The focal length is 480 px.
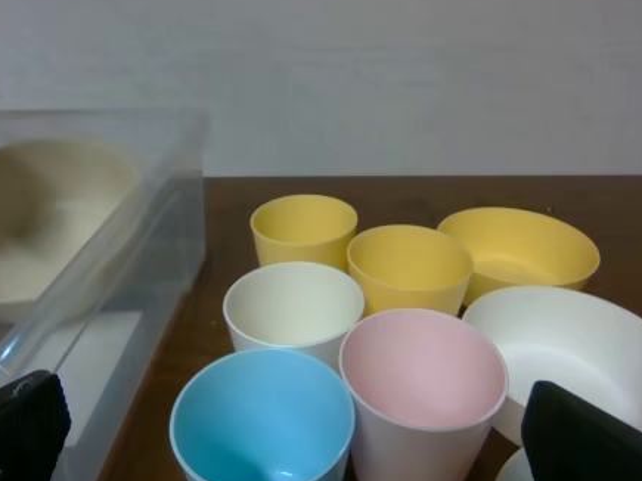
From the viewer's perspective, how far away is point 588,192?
22.53 inches

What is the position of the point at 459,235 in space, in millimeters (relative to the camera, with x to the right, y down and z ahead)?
(122, -5, 435)

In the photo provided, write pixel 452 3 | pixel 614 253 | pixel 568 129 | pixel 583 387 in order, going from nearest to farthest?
pixel 583 387 < pixel 614 253 < pixel 452 3 < pixel 568 129

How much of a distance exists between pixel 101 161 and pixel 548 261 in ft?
1.323

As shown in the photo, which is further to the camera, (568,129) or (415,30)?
(568,129)

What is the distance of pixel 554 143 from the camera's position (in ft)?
1.961

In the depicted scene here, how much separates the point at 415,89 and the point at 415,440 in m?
0.456

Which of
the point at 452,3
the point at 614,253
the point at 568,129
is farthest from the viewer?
the point at 568,129

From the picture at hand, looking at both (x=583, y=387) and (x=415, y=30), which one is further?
(x=415, y=30)

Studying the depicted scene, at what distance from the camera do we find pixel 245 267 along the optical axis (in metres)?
0.442

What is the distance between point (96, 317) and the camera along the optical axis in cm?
23.5

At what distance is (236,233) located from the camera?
0.497 m

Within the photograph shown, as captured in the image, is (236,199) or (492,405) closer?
(492,405)

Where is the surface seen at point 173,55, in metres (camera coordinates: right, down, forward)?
(-0.172, -0.215, 0.545)

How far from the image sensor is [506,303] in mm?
335

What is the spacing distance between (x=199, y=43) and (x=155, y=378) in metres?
0.388

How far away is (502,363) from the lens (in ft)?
0.722

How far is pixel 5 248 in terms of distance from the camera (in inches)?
15.33

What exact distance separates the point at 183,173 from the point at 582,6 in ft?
1.506

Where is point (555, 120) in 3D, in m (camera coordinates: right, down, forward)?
(0.276, -0.142, 0.583)

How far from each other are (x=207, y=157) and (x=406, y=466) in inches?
19.17

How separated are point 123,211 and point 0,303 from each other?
0.407 ft

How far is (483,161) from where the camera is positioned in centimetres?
61.1
